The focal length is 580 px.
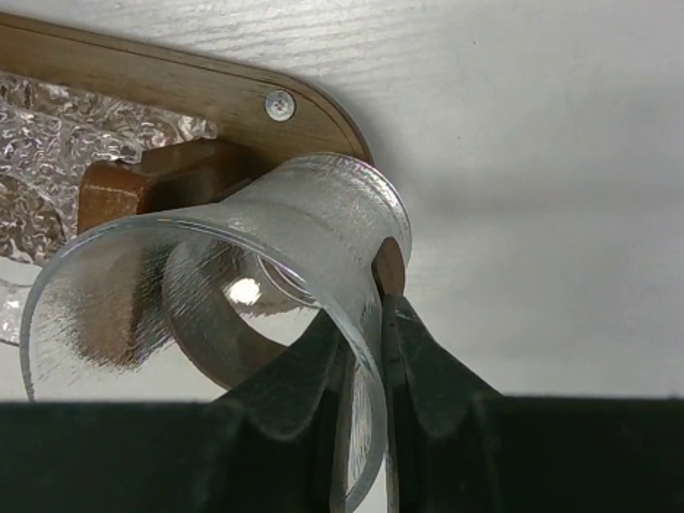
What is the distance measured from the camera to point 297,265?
0.118m

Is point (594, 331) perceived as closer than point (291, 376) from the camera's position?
No

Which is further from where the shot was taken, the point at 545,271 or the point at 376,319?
the point at 545,271

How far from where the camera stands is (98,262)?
0.140 meters

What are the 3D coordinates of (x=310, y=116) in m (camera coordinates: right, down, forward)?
(-0.012, -0.053, 0.218)

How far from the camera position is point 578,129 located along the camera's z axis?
22.4 centimetres

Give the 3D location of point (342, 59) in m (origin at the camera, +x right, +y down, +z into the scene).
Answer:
(0.000, -0.081, 0.234)

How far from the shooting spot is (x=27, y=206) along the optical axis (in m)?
0.173

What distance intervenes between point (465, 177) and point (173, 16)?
0.461 feet

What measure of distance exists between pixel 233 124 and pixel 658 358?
0.206 m

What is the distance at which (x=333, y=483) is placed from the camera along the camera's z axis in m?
0.076

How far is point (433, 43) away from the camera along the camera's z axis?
0.226 m

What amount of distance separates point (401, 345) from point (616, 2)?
0.590 feet

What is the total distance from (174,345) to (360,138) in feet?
0.333

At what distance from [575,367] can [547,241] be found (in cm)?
6.0

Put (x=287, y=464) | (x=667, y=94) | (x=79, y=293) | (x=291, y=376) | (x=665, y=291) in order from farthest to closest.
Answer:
1. (x=665, y=291)
2. (x=667, y=94)
3. (x=79, y=293)
4. (x=291, y=376)
5. (x=287, y=464)

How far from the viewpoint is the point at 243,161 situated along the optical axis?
222mm

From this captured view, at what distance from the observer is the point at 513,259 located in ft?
0.803

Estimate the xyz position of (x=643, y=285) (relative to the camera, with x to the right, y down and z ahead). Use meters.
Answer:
(0.129, 0.013, 0.237)

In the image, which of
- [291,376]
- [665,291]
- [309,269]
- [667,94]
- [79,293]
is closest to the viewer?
[291,376]

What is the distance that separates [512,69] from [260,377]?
7.10 inches

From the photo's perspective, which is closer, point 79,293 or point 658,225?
point 79,293

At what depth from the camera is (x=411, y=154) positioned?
0.240 meters
